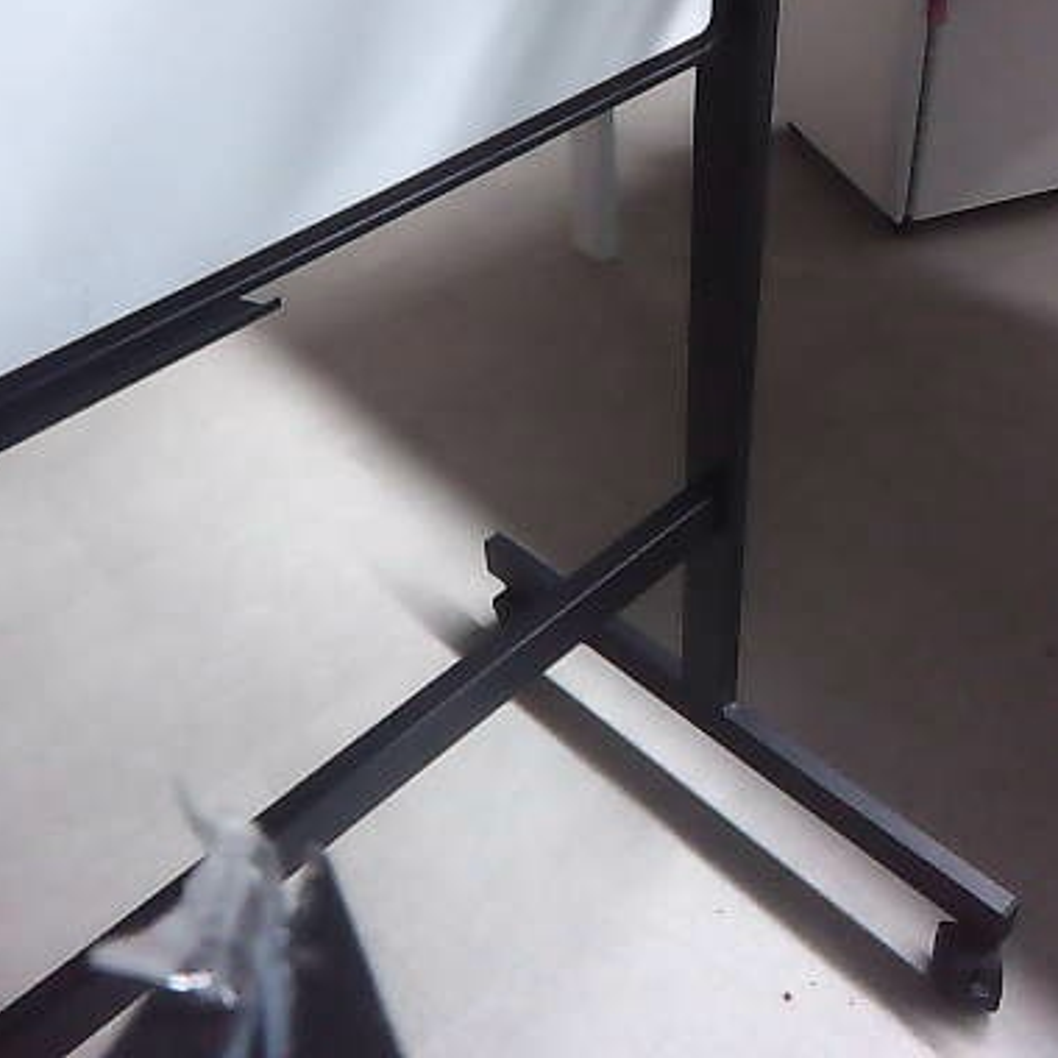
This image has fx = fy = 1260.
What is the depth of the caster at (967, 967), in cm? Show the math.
Physical span ≈ 4.7 cm
Edges: (931, 967), (1000, 967)
Span in the image = 1000 - 931 = 69 px
Distance from the camera = focal length · physical span / span in the image = 1260 · 4.7 / 69 = 85.8 cm
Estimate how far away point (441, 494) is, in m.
1.47
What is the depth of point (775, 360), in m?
1.59
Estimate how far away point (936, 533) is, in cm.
131.5
